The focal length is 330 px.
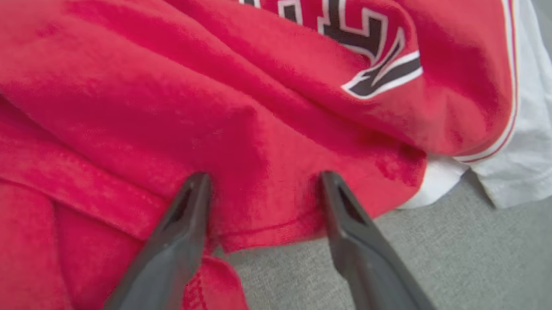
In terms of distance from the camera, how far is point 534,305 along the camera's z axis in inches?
7.59

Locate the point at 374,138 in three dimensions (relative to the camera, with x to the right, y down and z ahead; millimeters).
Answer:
(41, -7, 135)

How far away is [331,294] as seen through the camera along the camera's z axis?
0.482 feet

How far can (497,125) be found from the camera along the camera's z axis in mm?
151

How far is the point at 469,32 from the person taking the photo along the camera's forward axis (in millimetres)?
138

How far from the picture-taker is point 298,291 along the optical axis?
14.0 cm

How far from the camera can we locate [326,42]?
12.7 centimetres

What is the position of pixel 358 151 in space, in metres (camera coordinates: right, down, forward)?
(0.034, -0.001, 0.133)

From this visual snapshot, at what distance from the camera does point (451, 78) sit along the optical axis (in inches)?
5.85

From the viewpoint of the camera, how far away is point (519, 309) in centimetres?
18.6

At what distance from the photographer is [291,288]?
0.140 metres
